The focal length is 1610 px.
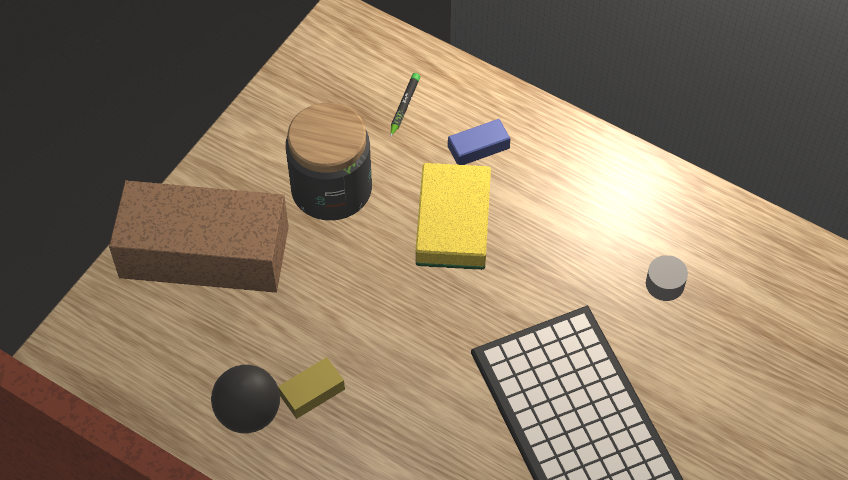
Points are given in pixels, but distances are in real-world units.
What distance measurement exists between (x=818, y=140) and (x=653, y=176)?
42.2cm

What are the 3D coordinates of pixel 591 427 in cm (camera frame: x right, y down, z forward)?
(16.3, 18.2, 156.6)

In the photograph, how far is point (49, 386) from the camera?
3.332 ft

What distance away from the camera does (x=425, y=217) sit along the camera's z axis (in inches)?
66.08

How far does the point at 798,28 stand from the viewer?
1.934 meters

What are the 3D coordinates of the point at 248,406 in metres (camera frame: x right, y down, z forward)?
(-0.167, 0.158, 1.532)

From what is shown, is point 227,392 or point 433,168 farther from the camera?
point 433,168

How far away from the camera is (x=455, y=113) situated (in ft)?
5.859

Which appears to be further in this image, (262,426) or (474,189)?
(474,189)

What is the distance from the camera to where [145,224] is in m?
1.634

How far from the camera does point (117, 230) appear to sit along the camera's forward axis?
1.631 m

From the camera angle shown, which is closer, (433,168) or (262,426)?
(262,426)

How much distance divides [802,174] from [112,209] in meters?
1.225

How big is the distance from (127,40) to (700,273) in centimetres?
160.2

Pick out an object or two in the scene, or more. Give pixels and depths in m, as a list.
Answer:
- box [200, 236]: 1.627 m
- jar [329, 161]: 1.626 m

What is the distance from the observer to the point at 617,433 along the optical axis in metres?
1.565

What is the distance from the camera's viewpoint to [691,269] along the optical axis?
1.679 m

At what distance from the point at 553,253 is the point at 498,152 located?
13.9 cm
